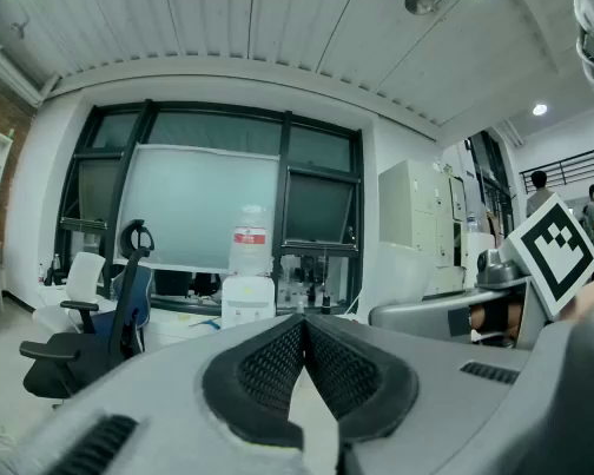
[request] How much distance separates the camera from the surface at (309, 90) in m?
[reply] 1.50
[request] Distance of the surface at (277, 218) from the lens in m?
[reply] 1.65
[request] Work out how far the surface at (239, 196) is from the surface at (198, 149). Give it in m.
[reply] 0.69
[request] What depth would a depth sensor at the camera report for the surface at (198, 149) in m?
[reply] 1.58
[request] Depth estimate for the surface at (239, 196), please. Give it in m.
[reply] 1.68
